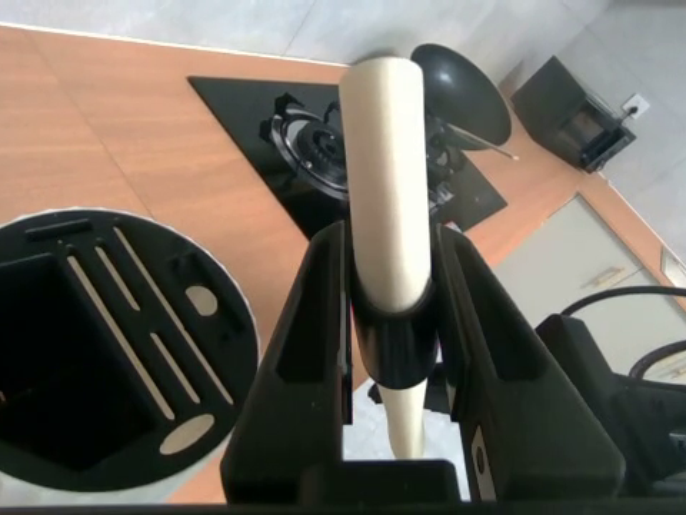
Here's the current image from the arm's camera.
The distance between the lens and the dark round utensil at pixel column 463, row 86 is 101.8 centimetres.
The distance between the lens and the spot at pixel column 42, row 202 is 43.5 centimetres.
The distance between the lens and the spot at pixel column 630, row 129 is 157.8 centimetres.
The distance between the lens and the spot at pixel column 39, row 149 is 46.6 centimetres.
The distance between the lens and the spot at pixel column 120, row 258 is 22.6 centimetres.
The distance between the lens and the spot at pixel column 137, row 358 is 20.5 centimetres.
